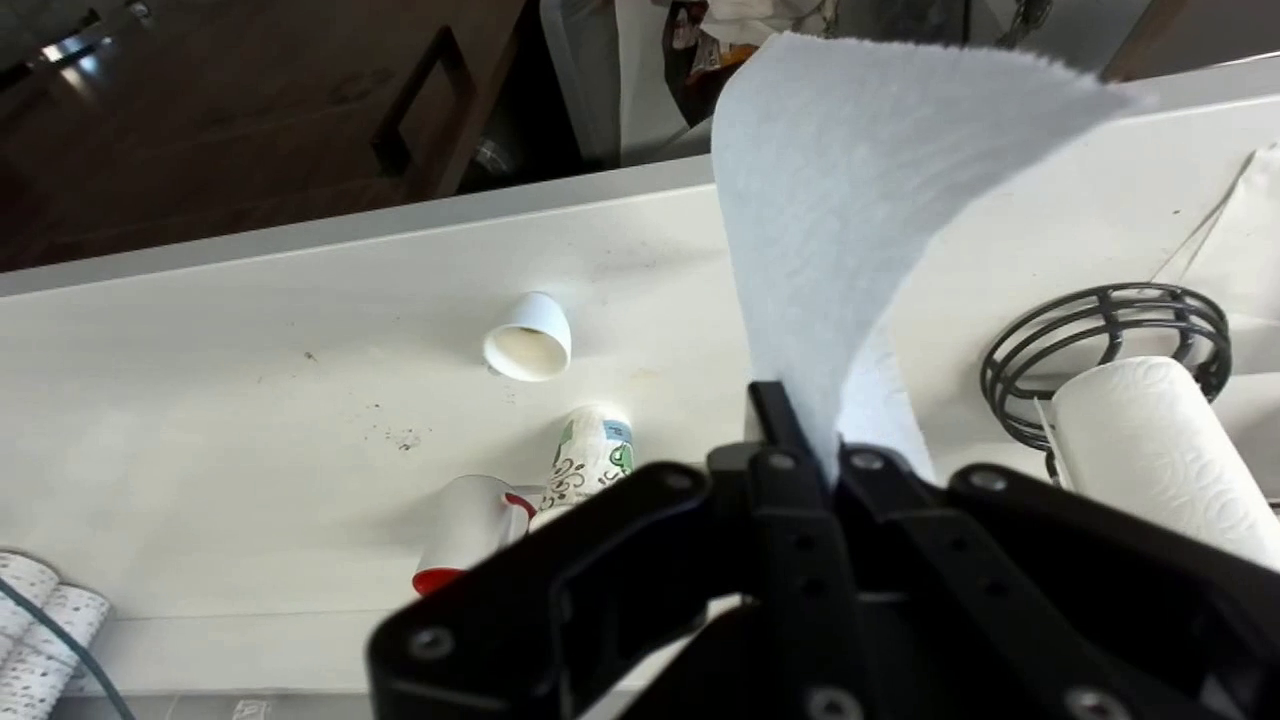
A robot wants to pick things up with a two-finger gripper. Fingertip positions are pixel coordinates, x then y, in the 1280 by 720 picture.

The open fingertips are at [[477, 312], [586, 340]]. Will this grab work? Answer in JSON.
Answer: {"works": true}

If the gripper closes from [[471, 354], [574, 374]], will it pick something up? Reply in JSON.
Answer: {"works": false, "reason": "misses"}

